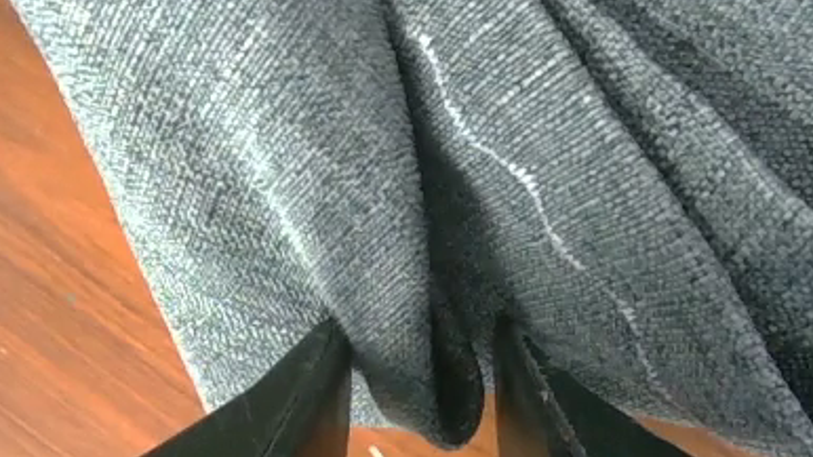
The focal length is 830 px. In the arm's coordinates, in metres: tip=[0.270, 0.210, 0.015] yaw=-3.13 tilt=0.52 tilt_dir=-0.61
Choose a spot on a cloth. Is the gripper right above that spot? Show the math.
Cloth: pixel (649, 41)
Spot straight below the gripper: (422, 338)
Gap right in the image ≈ 0.032 m
Gap up in the image ≈ 0.060 m
Image right, in the arm's axes = (cos(yaw), sin(yaw)) = (cos(-3.13), sin(-3.13)) = (-1.000, -0.012)
Image up, in the arm's axes = (-sin(yaw), cos(yaw)) = (0.012, -1.000)
Move = gap right * image right + gap up * image up = 0.032 * (-1.000, -0.012) + 0.060 * (0.012, -1.000) = (-0.031, -0.060) m
Goal = tip + move = (0.270, 0.210) + (-0.031, -0.060) = (0.239, 0.150) m
Distance to move = sqrt((-0.031)^2 + (-0.060)^2) = 0.068 m
Lined up (within 0.02 m)? 0.068 >= 0.02, so no
